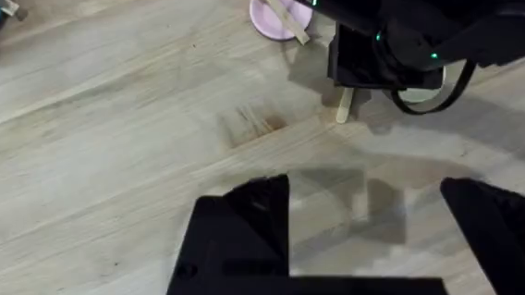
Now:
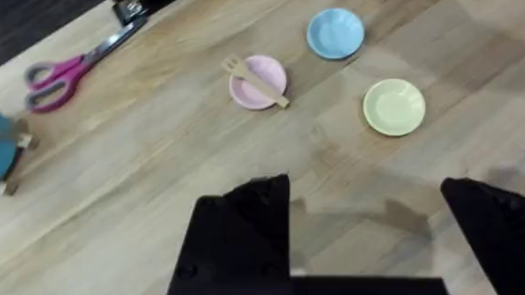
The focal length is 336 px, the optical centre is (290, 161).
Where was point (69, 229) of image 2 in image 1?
[49, 118]
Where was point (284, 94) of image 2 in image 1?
[306, 30]
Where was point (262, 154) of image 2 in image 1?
[269, 88]
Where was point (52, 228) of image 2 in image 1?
[30, 112]
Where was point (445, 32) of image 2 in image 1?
hidden
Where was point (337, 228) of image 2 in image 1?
[327, 179]
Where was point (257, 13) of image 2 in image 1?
out of view
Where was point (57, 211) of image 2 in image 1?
[38, 95]
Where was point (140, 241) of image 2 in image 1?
[124, 147]
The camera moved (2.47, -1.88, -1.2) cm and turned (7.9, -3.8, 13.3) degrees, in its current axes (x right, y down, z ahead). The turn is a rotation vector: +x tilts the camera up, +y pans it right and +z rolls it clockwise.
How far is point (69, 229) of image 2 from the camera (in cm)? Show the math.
Match in image 1: (49, 118)
Lens distortion: small
Corrected for the turn = (49, 118) rotated by (-7.9, 3.8, -13.3) degrees = (82, 217)
Disparity in x = 82 - 69 = 13 px
Pixels from centre = 82 - 290 = -208 px
Depth = (focal length * move right - pixels from centre * move ahead) / disparity = (336 * 2.47 - (-208) * (-1.2)) / 13 = (829.92 - 249.6) / 13 = 580.32 / 13 = 44.6 cm
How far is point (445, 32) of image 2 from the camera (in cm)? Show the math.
Match in image 1: hidden, so can't triangulate
Depth by eye ~ 47.4 cm
